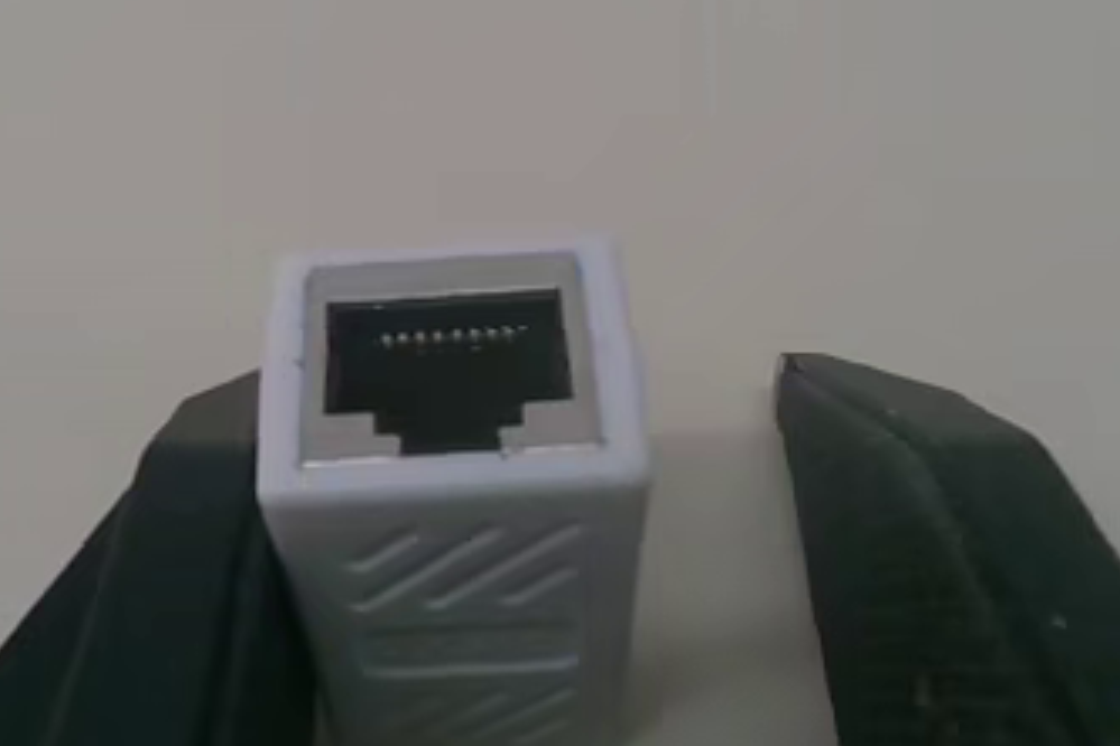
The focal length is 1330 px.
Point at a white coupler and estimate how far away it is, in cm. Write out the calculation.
Location: (452, 478)
Opposite edges: (265, 512), (647, 494)
Span in the image = √((647 - 265)² + (512 - 494)²) = 382 px
Actual span ≈ 2.1 cm
Distance = focal length · actual span / span in the image = 1330 · 2.1 / 382 = 7.3 cm
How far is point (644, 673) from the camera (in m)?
0.094
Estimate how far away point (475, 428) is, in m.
0.075
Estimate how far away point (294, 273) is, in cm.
8.1
